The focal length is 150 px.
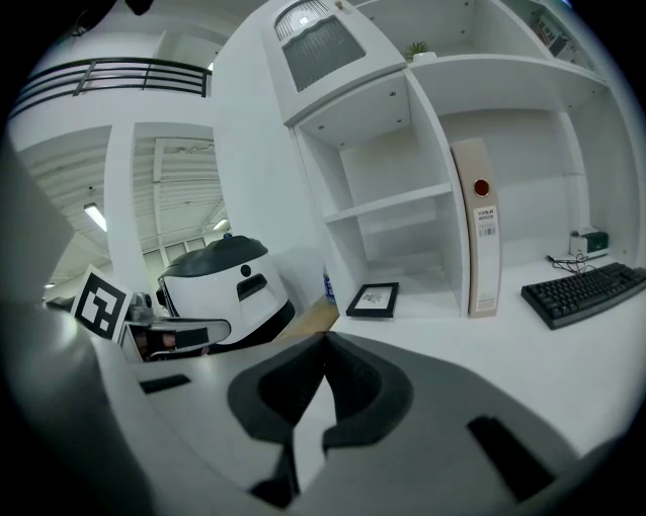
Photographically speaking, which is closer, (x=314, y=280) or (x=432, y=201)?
(x=432, y=201)

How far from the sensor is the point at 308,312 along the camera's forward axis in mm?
629

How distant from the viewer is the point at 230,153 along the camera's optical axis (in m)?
1.016

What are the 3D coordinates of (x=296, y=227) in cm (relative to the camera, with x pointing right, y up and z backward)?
(-14.7, 16.9, -81.8)

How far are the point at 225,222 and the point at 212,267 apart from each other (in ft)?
16.313

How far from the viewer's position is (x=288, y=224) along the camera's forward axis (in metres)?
0.847

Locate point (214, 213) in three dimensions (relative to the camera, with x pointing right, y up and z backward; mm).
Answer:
(-3291, 1330, -3980)

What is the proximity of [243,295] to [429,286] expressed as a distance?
68.2 centimetres

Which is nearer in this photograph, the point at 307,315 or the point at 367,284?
the point at 367,284

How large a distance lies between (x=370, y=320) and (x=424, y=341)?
0.441 feet

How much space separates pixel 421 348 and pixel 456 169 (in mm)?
310

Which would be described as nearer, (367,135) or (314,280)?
(367,135)

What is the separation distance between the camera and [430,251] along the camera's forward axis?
1.492 ft

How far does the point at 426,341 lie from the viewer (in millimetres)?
224

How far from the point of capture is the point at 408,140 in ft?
1.279

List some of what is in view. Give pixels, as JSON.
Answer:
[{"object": "binder", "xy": [481, 227]}]

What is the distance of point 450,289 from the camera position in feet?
1.039

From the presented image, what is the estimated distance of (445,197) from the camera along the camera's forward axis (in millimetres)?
259
